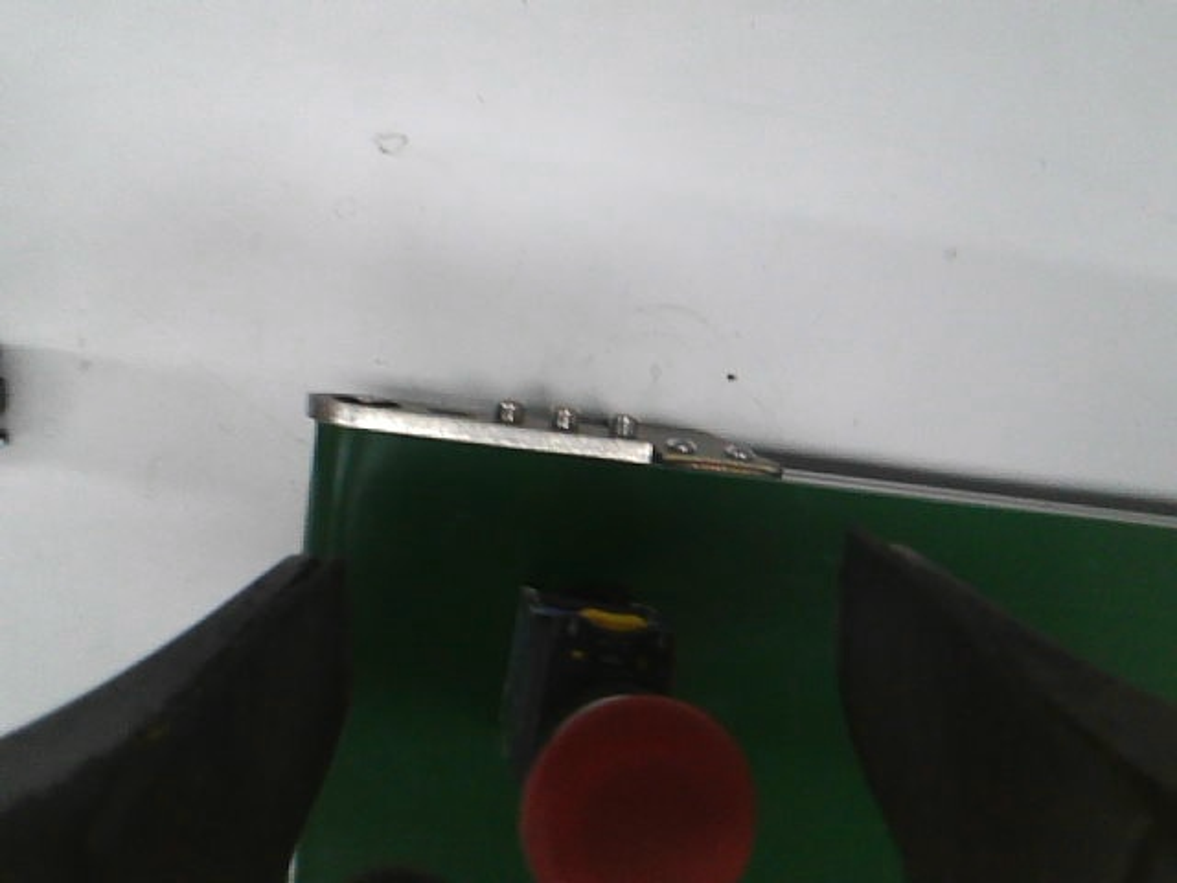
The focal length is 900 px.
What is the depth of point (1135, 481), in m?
0.306
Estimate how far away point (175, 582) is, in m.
0.266
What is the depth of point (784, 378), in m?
0.288
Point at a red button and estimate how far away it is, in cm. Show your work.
Position in the image: (639, 795)
Opposite edges: (526, 789), (753, 789)
Size in pixels = 753 − 526 = 227 px
Real size ≈ 3.7 cm
Depth = focal length × real size ÷ size in pixels = 900 × 3.7 ÷ 227 = 14.7 cm
